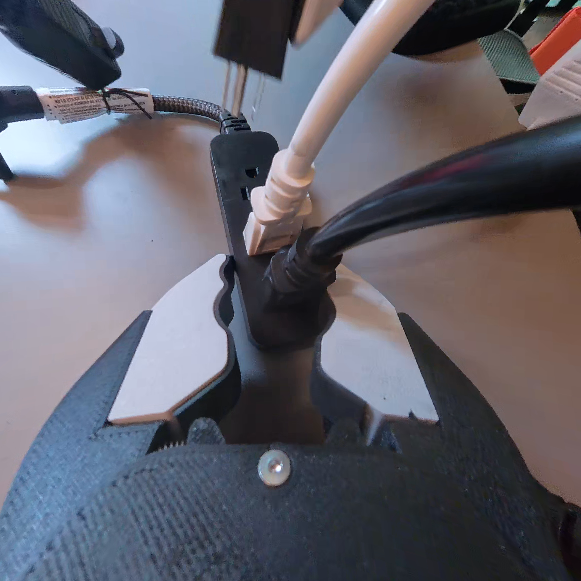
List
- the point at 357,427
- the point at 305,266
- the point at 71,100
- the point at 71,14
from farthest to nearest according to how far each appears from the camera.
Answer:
the point at 71,100
the point at 71,14
the point at 305,266
the point at 357,427

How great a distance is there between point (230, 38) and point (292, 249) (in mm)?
73

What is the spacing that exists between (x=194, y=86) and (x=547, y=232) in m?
0.27

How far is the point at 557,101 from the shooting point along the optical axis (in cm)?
12.8

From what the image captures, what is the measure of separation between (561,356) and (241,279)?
199mm

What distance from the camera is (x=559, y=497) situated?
15.2 cm

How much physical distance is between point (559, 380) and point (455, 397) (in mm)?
159

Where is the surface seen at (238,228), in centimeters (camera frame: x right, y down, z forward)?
(-2.6, -3.0, 13.0)

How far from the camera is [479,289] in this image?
180 mm

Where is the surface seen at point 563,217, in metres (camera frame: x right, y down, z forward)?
(0.200, -0.054, 0.211)

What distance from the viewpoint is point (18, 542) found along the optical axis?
0.04 meters

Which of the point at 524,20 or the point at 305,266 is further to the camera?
the point at 524,20

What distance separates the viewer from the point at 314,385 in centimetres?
7.6

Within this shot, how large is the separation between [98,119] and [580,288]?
1.096 ft

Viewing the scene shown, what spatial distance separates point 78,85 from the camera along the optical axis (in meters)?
0.17

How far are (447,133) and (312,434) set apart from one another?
0.23 m

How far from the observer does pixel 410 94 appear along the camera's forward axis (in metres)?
0.22

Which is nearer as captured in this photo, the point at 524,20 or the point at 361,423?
the point at 361,423

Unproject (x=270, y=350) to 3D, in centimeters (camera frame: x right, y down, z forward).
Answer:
(-1.1, 3.1, 14.5)

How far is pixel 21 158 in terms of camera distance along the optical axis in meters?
0.15

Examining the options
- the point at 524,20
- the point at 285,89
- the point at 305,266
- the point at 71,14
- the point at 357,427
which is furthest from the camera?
the point at 524,20

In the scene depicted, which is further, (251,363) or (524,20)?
(524,20)

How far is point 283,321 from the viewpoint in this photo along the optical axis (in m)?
0.12
